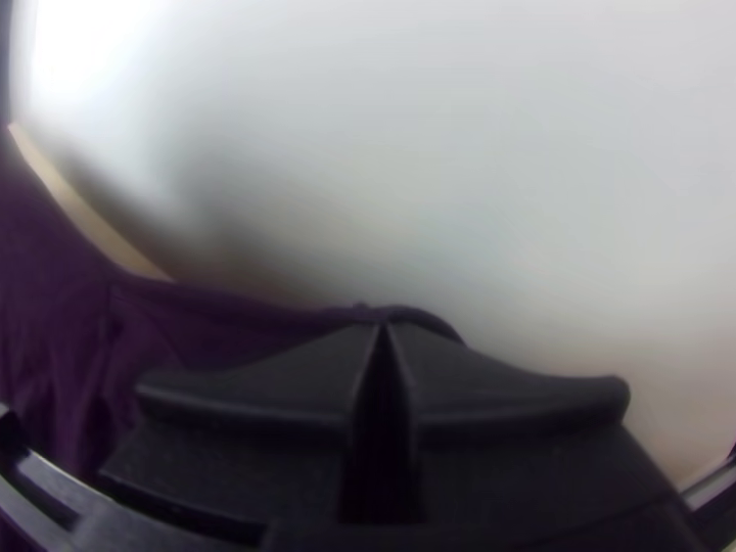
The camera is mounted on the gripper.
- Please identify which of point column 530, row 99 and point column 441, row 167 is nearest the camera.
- It's point column 530, row 99.
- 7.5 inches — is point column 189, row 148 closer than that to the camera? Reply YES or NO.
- NO
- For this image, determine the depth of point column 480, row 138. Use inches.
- 9.2 inches, roughly.
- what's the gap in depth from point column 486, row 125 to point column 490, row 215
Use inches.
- Something like 1.5 inches.
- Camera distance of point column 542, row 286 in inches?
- 11.2 inches.
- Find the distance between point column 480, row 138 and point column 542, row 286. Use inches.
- Estimated: 5.6 inches.
